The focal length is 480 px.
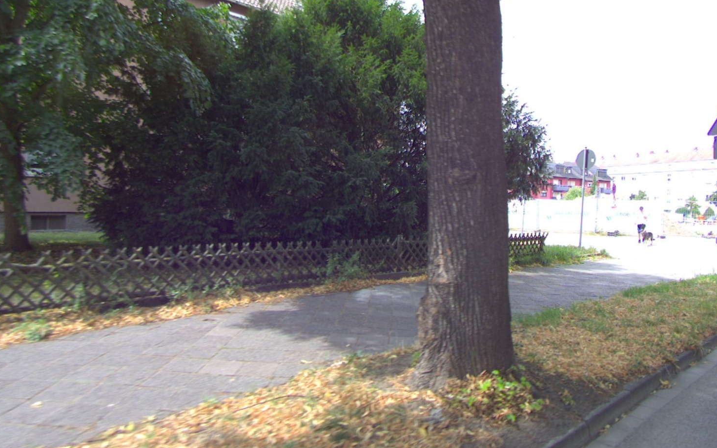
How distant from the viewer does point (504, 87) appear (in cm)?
332

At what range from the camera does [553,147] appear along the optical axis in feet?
39.8

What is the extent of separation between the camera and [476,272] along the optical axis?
9371 mm

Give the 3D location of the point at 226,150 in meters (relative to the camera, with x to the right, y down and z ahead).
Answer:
(-2.39, -1.28, 8.73)

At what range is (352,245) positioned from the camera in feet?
25.9

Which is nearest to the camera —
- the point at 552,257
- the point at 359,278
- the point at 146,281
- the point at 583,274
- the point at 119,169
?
the point at 146,281

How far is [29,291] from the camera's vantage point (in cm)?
487

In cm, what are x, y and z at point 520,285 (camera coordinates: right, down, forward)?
(271, 99, 816)

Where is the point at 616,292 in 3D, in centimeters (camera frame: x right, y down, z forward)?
(401, 102, 759)

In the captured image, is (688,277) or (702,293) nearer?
(702,293)

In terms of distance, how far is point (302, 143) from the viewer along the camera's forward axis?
909cm

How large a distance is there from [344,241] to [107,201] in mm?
4849

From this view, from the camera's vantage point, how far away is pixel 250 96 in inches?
336

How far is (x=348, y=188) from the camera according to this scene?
8941 millimetres

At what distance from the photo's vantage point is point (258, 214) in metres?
8.59

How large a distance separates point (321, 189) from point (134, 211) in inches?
144

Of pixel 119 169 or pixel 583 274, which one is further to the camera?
pixel 119 169

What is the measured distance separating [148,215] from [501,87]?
6820mm

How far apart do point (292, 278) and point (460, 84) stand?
4525 mm

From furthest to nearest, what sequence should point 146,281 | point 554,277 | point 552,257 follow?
point 552,257, point 554,277, point 146,281

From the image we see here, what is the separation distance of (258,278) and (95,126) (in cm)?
546

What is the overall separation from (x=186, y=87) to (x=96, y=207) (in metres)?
4.20

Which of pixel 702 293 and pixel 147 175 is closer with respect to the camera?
pixel 702 293
